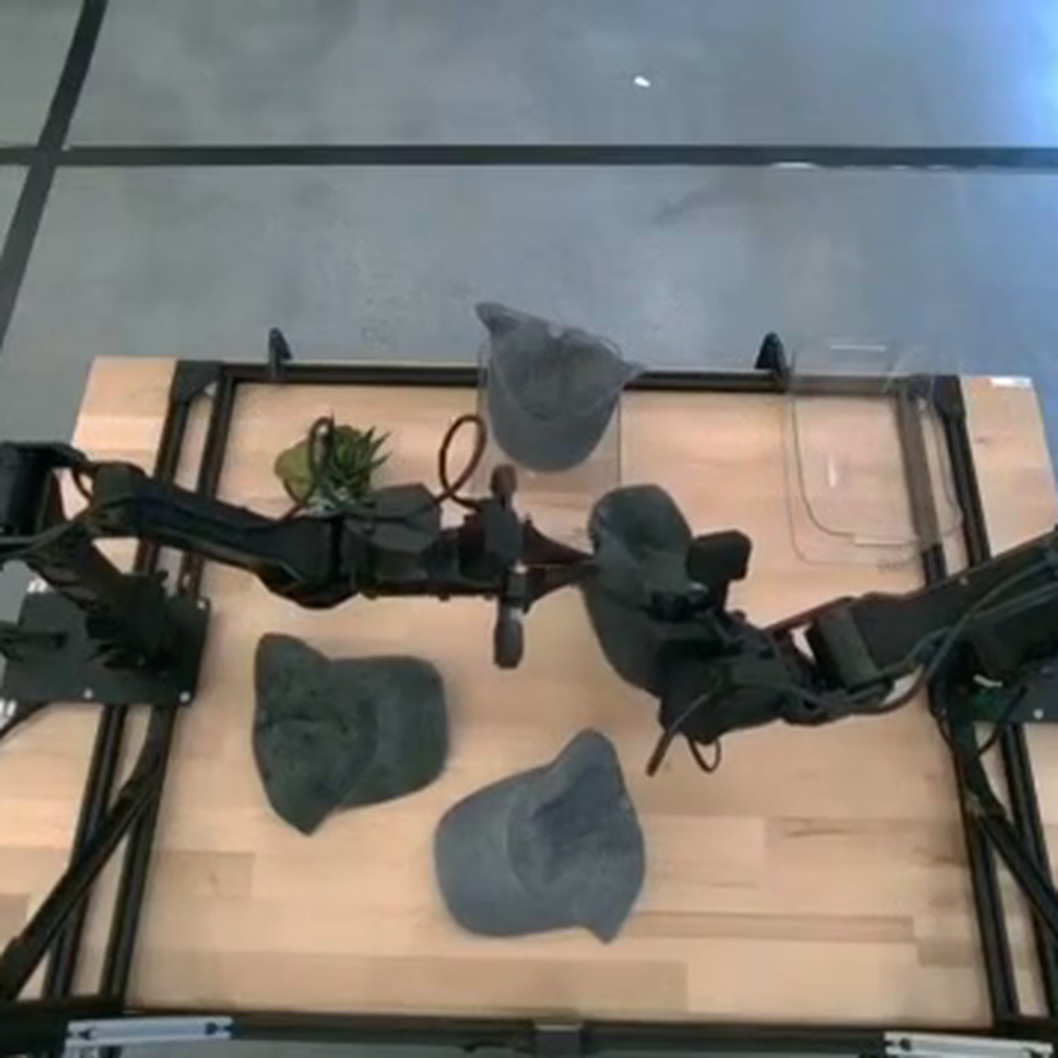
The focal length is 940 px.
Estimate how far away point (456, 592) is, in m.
0.843
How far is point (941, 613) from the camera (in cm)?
69.0
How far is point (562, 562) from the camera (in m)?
0.880
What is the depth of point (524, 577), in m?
0.840
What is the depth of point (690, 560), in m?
0.810
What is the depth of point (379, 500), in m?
0.764
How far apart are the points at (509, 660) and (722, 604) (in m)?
0.194
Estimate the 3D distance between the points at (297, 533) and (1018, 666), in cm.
68.0
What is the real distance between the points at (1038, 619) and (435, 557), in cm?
54.9
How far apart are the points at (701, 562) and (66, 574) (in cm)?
53.5
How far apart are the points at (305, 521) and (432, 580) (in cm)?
12.1
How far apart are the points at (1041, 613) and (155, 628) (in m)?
0.838
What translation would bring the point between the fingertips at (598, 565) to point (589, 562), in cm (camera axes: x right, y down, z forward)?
-0.8, -0.3, -0.1
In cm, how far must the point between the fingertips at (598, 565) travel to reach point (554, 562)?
4.2
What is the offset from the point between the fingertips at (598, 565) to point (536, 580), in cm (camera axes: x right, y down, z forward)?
-5.7, 1.2, -4.2
